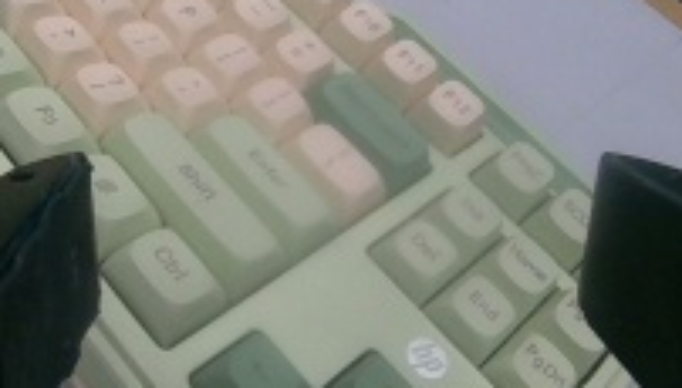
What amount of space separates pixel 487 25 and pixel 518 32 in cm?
1.8

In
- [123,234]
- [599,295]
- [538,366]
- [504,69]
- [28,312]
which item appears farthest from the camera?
[504,69]

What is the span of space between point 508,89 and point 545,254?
5.10 inches

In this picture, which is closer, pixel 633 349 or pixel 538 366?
pixel 633 349

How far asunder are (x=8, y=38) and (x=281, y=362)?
4.05 inches

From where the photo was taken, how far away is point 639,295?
0.300 feet

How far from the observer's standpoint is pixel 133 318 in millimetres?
148

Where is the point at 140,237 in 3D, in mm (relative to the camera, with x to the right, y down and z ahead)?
(-43, 9, 152)

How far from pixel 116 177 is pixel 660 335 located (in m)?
0.114

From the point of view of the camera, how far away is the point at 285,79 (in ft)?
0.670

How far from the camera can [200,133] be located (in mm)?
180

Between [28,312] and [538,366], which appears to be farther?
[538,366]

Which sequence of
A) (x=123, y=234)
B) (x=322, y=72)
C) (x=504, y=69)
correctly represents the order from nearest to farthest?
(x=123, y=234) → (x=322, y=72) → (x=504, y=69)

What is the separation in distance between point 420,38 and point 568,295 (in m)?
0.100

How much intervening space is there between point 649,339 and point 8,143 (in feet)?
0.443

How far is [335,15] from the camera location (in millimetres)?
226

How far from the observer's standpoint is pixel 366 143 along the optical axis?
19.6 cm

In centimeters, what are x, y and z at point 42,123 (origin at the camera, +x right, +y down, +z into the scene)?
(-6.7, -1.6, 16.0)

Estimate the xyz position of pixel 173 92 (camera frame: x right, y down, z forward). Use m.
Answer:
(-0.042, -0.026, 0.182)

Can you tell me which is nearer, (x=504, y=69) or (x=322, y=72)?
(x=322, y=72)

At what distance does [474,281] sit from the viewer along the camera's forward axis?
0.591 feet

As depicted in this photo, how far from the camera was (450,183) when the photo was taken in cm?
20.7

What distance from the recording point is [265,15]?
0.692 ft
